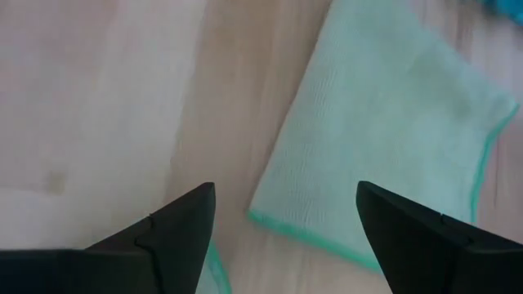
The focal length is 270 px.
- What translation, in inches, carries the fingertip point onto the green stitched hem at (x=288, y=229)? Express it along the camera axes: x right, y down, z forward.
= (0.2, 1.3, 2.5)
